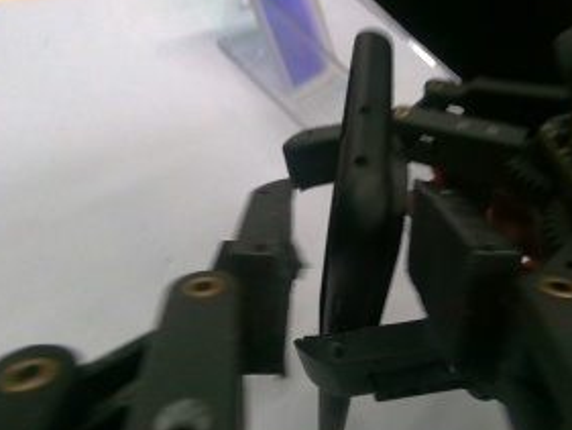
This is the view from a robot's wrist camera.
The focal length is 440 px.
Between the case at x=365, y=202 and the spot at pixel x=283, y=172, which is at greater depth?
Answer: The spot at pixel x=283, y=172.
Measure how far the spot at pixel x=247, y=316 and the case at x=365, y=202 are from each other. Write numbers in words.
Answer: Twenty-nine millimetres.
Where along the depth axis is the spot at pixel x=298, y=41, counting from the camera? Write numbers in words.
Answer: Three hundred seventy-two millimetres.
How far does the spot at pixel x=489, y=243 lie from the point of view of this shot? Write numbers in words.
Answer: Sixty-nine millimetres.
